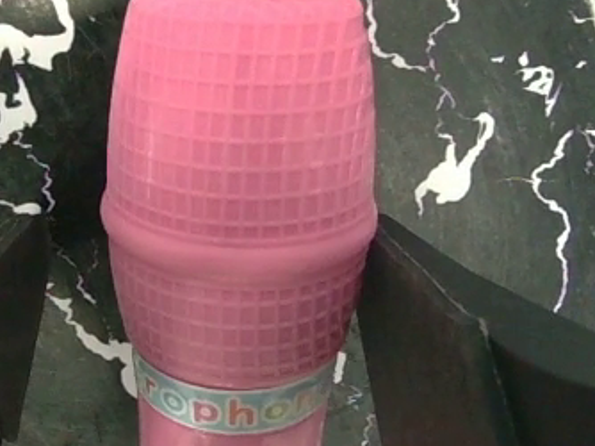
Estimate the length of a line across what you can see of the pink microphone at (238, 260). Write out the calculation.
Physical size ≈ 3.9 cm
Edge pixels: (111, 260), (366, 260)
Size in the image = 366 − 111 = 255 px
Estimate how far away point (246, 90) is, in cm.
10.3
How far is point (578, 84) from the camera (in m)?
0.157
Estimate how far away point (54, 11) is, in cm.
14.3
